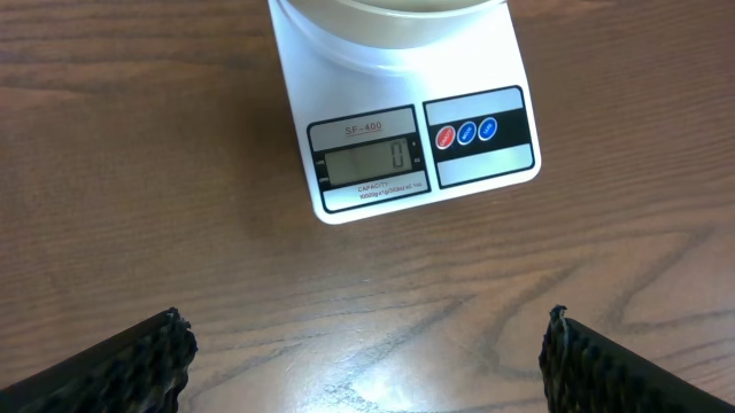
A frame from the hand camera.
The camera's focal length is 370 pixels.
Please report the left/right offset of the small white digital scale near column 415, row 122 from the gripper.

2.8 centimetres right to line up with the small white digital scale near column 415, row 122.

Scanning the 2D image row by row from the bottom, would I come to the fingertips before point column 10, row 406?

No.

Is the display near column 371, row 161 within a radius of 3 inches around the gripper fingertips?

no

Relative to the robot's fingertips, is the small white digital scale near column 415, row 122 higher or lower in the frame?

The small white digital scale near column 415, row 122 is higher in the frame.

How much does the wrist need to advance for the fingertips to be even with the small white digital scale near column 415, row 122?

The small white digital scale near column 415, row 122 is 15.9 centimetres ahead.

